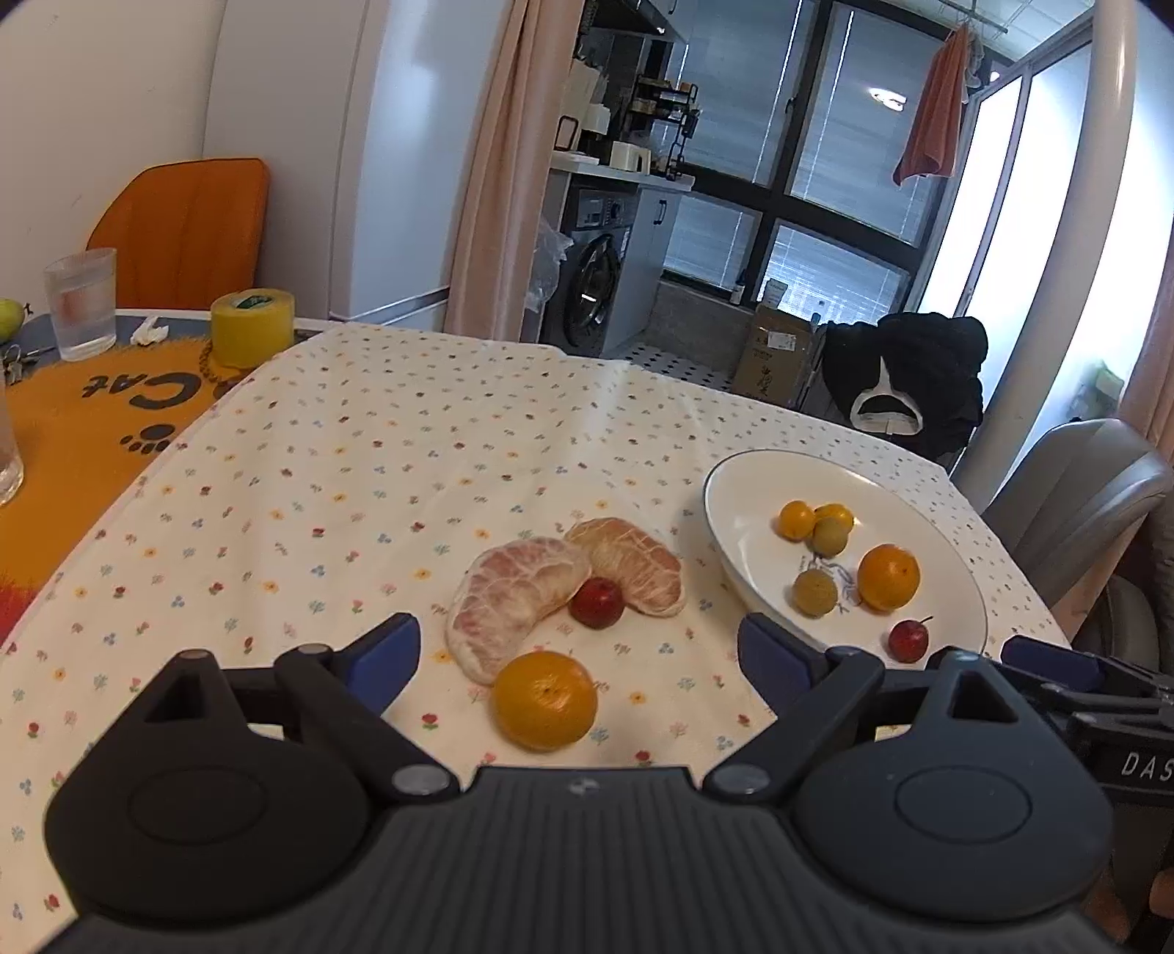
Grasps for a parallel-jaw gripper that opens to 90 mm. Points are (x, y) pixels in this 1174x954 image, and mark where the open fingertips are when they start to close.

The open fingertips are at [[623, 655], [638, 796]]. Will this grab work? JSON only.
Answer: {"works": false, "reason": "misses"}

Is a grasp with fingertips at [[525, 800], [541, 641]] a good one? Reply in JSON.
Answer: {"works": true}

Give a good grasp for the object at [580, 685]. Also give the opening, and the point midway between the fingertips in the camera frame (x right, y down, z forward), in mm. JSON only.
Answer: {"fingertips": [[466, 691], [614, 735]], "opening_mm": 62, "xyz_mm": [-16, 90, 206]}

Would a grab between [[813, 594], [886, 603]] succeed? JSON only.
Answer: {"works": false, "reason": "finger_hits_object"}

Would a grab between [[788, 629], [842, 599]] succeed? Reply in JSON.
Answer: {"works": true}

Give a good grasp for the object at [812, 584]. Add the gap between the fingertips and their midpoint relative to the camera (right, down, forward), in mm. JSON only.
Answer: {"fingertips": [[764, 594], [848, 608]], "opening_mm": 60, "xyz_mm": [134, 66, 299]}

